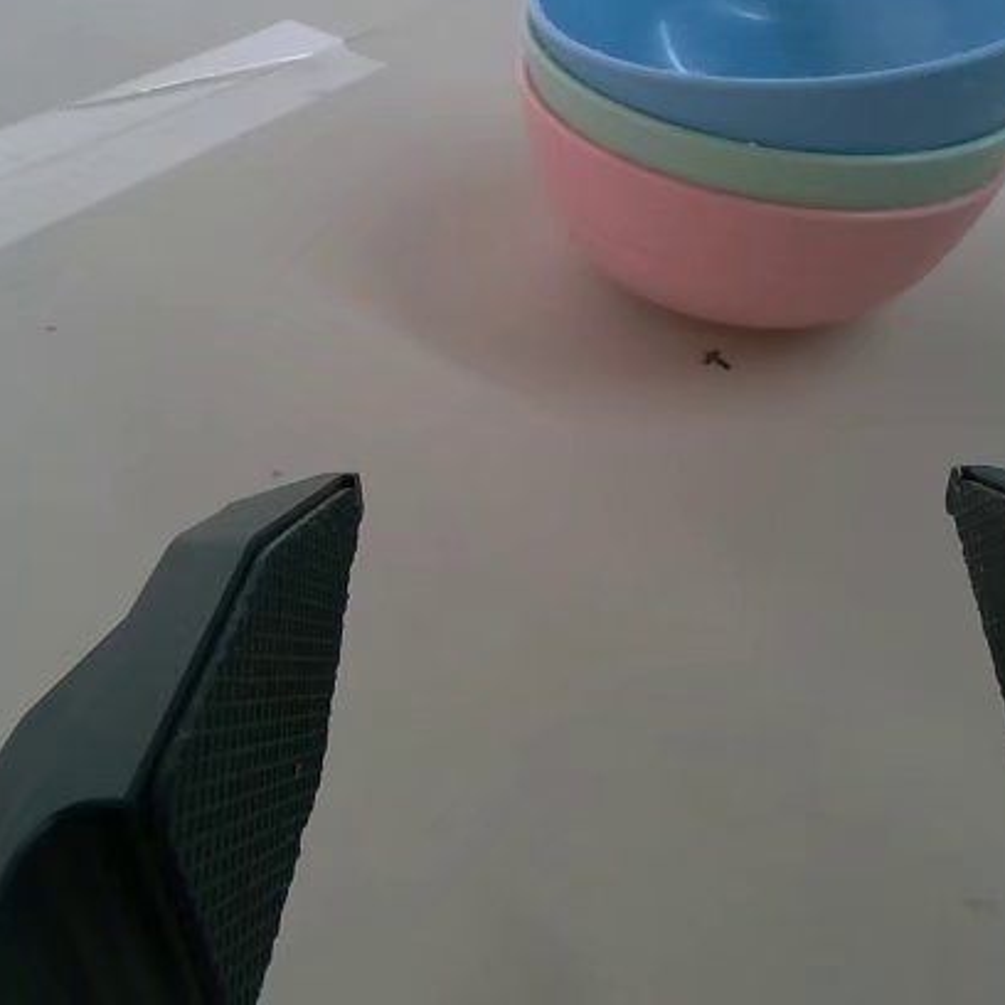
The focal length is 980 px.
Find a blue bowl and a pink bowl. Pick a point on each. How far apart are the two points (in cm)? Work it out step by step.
Blue bowl: at (855, 18), depth ~ 29.4 cm
Pink bowl: at (713, 254), depth ~ 23.4 cm
Offset across the image ~ 9.8 cm
Depth offset = 29.4 - 23.4 = 6.0 cm
Total distance = sqrt(offset across the image**2 + depth offset**2) = sqrt(9.8**2 + 6.0**2) = 11.5 cm
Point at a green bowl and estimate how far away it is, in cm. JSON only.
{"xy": [769, 173], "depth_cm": 21.2}
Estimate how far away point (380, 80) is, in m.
0.391
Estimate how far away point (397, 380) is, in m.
0.257
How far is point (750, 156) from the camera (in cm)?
21.0
